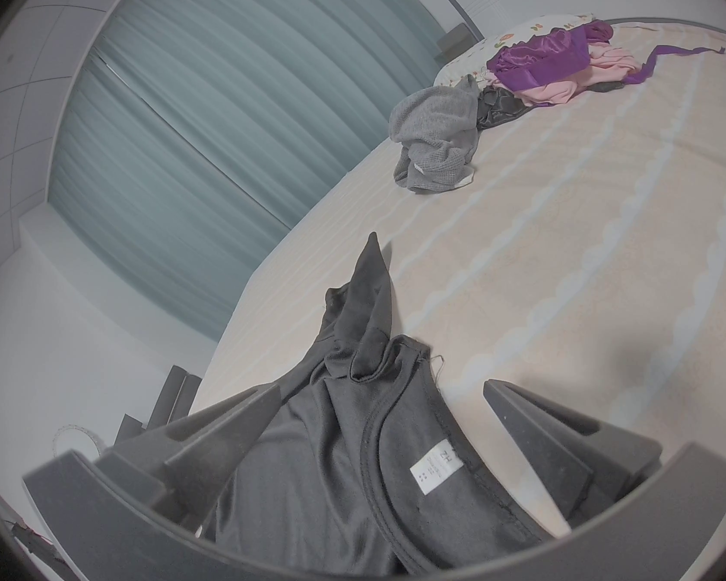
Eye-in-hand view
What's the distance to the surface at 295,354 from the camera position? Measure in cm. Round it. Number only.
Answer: 32
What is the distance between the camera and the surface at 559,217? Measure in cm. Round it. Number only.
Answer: 14
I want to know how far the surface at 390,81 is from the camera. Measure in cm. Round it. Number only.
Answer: 102
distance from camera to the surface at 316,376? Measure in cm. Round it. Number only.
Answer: 24
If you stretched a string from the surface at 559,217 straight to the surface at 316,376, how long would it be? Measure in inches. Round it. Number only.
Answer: 11
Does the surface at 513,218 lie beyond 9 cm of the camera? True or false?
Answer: true
